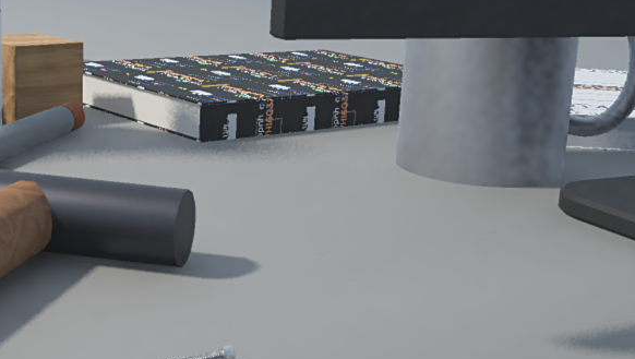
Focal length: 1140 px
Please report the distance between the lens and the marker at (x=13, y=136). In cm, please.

52.5

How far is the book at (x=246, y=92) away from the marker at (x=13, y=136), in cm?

15.0

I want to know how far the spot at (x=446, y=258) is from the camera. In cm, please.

41.8

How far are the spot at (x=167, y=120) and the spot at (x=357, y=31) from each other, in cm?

30.3

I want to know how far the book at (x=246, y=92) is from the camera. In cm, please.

63.2

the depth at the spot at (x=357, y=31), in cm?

32.9

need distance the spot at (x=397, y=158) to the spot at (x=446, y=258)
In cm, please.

15.5

